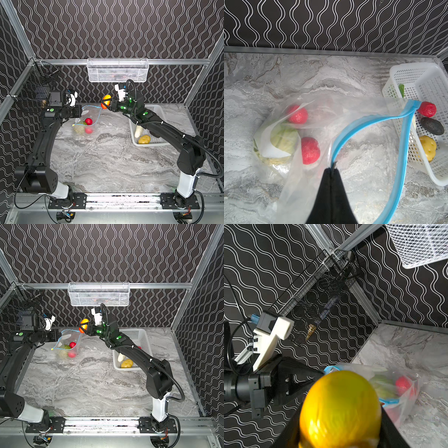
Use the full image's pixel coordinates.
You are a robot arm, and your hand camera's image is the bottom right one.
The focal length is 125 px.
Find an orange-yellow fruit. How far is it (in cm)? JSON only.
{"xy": [339, 408], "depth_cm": 6.2}
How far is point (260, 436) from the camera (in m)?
0.562
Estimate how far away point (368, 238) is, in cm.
41.4
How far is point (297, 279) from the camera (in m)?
0.529
